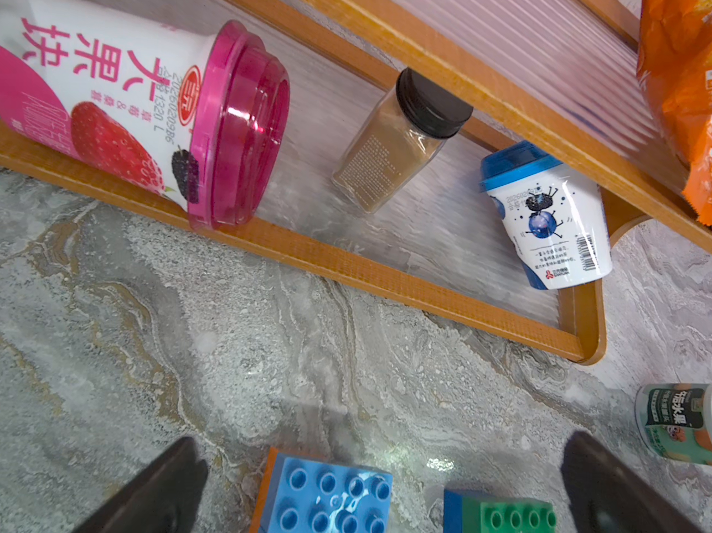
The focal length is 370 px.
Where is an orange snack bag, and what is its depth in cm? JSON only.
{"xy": [693, 40], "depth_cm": 20.3}
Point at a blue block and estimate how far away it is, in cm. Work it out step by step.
Location: (328, 502)
Edges: (268, 493), (388, 515)
Apparent span = √((388 - 268)² + (515 - 493)²) = 122 px
Actual span ≈ 6.5 cm
Distance = focal length · actual span / apparent span = 370 · 6.5 / 122 = 19.7 cm
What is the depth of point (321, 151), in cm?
29.1
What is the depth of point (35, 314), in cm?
18.8
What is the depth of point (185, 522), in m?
0.088
